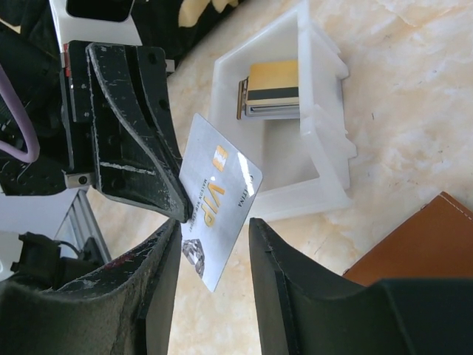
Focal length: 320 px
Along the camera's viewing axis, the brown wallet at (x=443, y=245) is 19.7 cm out.
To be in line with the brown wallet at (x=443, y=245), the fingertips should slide 14.0 cm right.
